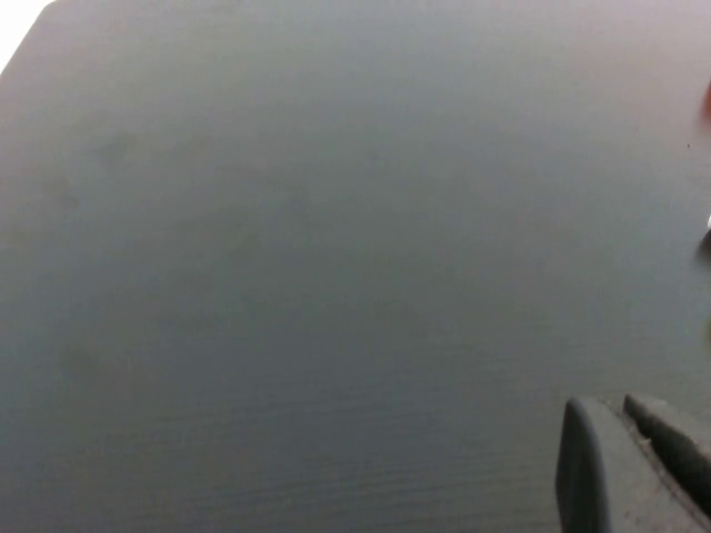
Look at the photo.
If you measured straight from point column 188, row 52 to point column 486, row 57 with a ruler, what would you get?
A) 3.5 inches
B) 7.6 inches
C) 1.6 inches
B) 7.6 inches

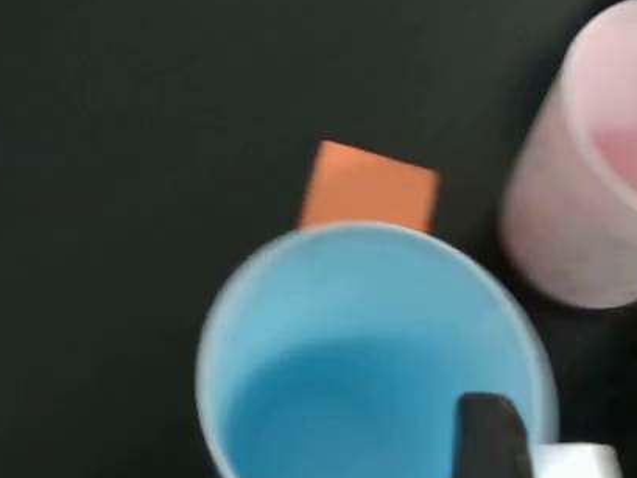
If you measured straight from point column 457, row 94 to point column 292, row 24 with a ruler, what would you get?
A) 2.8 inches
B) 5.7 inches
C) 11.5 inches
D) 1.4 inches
A) 2.8 inches

